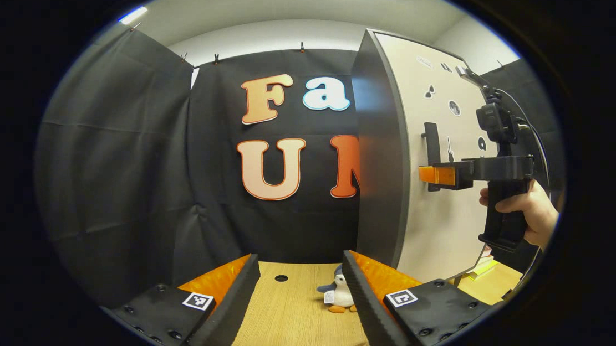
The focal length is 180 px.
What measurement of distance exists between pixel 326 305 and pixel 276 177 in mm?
641

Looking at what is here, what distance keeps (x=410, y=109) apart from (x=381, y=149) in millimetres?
149

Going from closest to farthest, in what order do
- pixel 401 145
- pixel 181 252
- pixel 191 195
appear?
1. pixel 401 145
2. pixel 181 252
3. pixel 191 195

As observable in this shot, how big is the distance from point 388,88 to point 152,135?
844mm

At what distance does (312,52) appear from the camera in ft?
2.79

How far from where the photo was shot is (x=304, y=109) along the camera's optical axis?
0.82m

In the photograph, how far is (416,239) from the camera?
30.2 centimetres

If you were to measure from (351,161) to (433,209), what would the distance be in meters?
0.50

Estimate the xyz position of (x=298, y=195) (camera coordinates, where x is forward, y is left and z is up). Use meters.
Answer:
(0.789, 0.044, -0.116)

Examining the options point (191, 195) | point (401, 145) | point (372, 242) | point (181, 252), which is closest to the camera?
point (401, 145)

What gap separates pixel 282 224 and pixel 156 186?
59.9cm

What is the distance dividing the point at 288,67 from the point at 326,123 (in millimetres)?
467

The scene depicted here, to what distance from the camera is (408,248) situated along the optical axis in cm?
30.5

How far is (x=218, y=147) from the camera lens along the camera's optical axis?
0.80 meters

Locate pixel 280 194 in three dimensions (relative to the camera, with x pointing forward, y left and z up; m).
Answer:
(0.790, 0.125, -0.112)

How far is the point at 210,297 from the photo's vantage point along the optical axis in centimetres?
6.5

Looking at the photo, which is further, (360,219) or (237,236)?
(237,236)

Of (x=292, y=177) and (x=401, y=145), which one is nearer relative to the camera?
(x=401, y=145)

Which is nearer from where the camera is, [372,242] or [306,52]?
[372,242]

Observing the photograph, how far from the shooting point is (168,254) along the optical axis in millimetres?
500

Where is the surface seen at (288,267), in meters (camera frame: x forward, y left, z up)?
(0.739, 0.089, -0.515)

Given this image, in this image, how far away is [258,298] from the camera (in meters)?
0.47

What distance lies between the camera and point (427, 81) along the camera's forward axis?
0.30m
